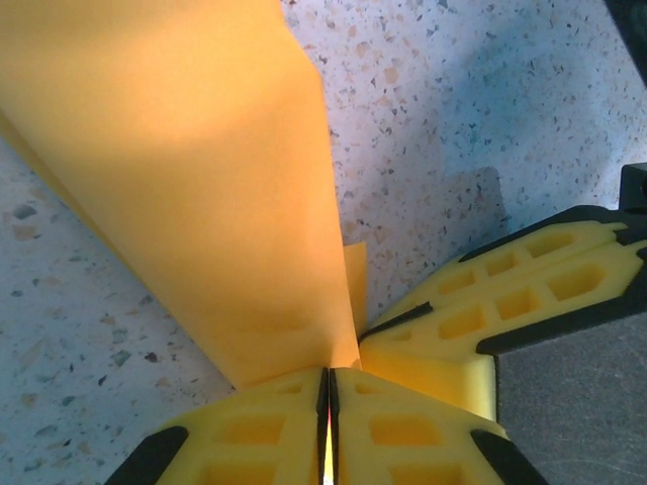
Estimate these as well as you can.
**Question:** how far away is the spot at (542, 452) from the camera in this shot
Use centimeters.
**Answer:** I'd estimate 7.3 centimeters.

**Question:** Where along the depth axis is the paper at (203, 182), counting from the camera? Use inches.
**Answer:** The depth is 2.8 inches.

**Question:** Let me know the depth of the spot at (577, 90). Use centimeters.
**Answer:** 14.0 centimeters or so.

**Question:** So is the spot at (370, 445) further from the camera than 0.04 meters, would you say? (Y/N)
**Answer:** Y

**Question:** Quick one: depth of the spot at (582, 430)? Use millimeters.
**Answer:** Around 69 millimeters.

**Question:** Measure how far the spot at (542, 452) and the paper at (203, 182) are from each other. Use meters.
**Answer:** Just about 0.080 meters.

